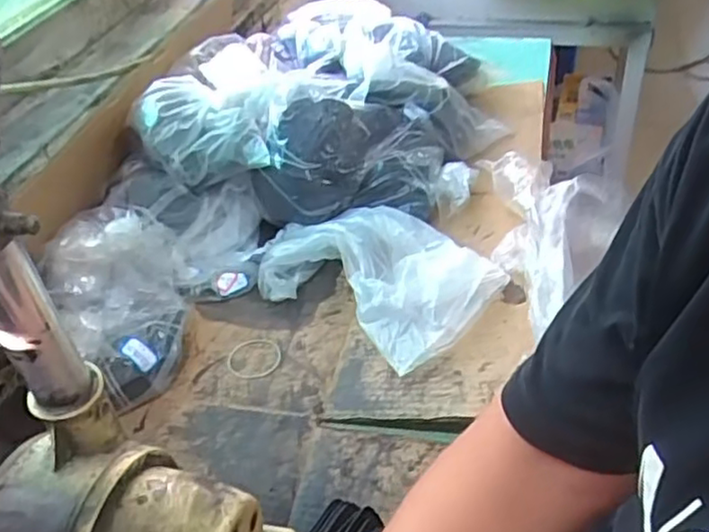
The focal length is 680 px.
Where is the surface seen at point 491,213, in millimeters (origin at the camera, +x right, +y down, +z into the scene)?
(168, -65, 838)

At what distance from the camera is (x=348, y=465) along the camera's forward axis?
1.990ft

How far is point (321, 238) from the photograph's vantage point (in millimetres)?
765

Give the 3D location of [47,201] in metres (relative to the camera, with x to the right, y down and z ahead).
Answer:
(-0.354, -0.074, 0.785)

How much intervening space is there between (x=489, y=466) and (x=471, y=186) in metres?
0.496

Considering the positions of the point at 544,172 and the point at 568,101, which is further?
the point at 568,101

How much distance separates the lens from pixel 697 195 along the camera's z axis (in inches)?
11.09

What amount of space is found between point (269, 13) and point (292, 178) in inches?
26.07

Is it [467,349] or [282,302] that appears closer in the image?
[467,349]

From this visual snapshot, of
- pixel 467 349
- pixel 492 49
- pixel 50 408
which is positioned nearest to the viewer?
pixel 50 408

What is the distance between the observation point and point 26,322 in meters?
0.329

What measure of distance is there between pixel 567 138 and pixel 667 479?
1827 millimetres

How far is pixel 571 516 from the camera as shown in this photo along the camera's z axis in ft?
1.272

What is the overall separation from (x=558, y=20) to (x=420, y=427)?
1152 millimetres

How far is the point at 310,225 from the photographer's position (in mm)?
797

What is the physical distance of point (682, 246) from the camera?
286 millimetres

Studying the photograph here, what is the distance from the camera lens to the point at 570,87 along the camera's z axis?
6.564 feet

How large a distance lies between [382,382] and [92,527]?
34.3cm

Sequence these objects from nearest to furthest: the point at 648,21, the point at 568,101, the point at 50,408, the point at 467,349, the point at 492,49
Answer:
the point at 50,408
the point at 467,349
the point at 492,49
the point at 648,21
the point at 568,101

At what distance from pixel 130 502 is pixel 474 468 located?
19.3 cm

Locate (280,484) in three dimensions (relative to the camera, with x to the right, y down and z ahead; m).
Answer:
(-0.064, 0.191, 0.595)

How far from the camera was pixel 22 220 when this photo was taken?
29.3 centimetres
